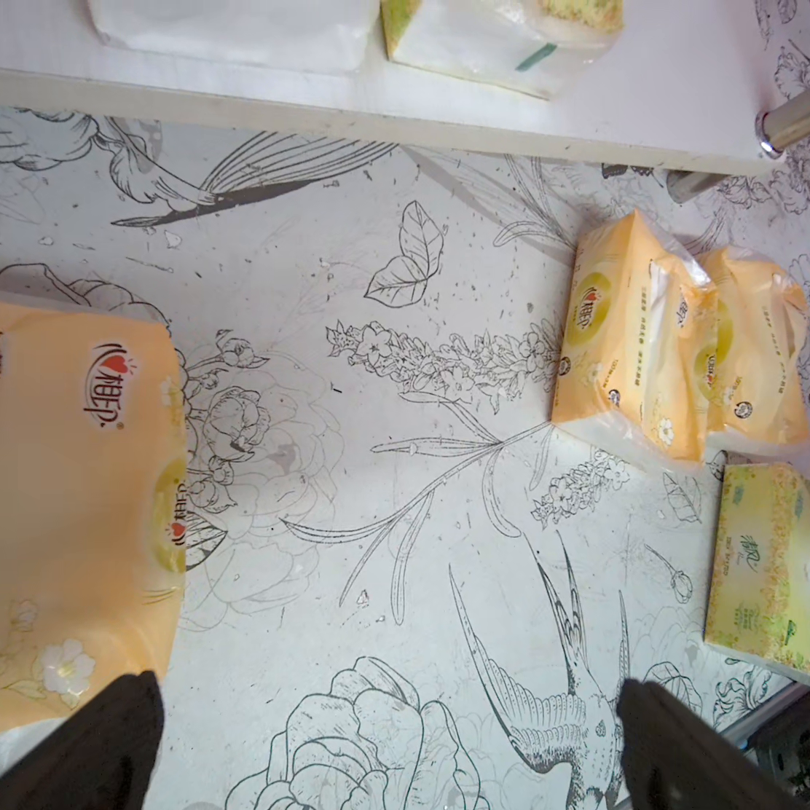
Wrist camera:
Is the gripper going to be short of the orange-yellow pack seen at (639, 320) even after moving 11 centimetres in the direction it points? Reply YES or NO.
YES.
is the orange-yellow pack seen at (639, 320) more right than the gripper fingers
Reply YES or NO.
YES.
